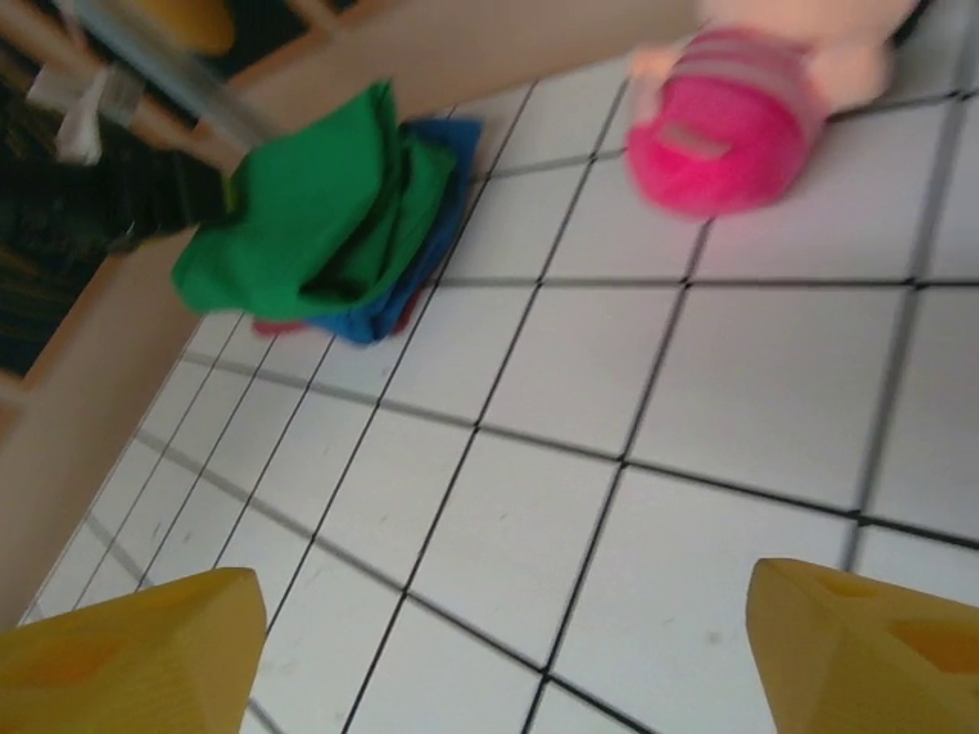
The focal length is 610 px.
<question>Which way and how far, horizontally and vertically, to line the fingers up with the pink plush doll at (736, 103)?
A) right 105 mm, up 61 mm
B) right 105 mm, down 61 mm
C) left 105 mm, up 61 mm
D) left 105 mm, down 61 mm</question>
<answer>A) right 105 mm, up 61 mm</answer>
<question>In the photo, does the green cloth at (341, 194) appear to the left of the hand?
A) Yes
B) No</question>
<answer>A) Yes</answer>
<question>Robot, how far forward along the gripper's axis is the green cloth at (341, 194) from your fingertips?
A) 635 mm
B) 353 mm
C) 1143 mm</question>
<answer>B) 353 mm</answer>
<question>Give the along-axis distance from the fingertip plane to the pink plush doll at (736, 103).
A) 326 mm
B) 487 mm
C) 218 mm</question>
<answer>C) 218 mm</answer>
